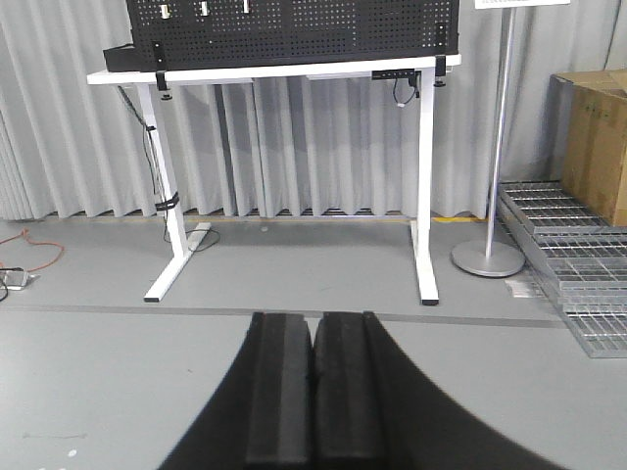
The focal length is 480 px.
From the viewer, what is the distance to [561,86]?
7.274 feet

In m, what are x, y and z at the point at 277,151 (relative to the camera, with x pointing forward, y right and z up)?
(2.343, -0.171, 0.331)

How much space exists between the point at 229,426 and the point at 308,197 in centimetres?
237.4

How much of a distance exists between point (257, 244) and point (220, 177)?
0.41 meters

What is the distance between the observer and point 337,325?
0.11 metres

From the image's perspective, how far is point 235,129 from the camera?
2.31m

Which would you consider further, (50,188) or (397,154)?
(50,188)

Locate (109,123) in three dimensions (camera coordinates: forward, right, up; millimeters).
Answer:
(2405, -1005, 473)

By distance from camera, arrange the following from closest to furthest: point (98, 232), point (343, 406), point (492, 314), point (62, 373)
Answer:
point (343, 406) < point (62, 373) < point (492, 314) < point (98, 232)

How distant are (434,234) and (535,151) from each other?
66.3cm

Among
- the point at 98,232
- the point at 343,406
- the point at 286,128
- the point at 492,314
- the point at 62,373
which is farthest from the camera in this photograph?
the point at 98,232

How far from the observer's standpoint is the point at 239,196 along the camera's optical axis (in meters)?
2.44

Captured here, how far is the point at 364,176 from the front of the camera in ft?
7.78

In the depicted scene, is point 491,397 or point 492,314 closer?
point 491,397

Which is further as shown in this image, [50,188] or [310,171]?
[50,188]

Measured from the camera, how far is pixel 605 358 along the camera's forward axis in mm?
1430

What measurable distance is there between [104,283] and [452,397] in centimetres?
142.9

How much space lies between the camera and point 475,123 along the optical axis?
219.4 centimetres

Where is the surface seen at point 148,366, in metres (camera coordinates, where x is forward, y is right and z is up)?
(1.521, -0.513, -0.459)

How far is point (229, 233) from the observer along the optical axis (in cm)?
237.8

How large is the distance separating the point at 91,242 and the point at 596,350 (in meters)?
2.15

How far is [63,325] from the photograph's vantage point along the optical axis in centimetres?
175.6

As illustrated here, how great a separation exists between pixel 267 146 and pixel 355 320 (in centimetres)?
225.8
